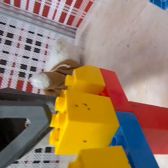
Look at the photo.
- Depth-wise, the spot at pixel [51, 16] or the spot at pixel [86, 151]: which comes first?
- the spot at pixel [86, 151]
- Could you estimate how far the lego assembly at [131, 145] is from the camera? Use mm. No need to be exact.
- 119 millimeters
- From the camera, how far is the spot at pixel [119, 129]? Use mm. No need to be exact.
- 131 millimeters
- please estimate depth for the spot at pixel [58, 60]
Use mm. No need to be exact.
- 593 millimeters
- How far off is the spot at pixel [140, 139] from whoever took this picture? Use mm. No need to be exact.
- 124 millimeters
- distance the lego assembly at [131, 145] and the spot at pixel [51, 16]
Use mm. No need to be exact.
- 825 millimeters
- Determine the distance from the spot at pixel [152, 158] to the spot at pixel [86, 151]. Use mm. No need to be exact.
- 45 millimeters
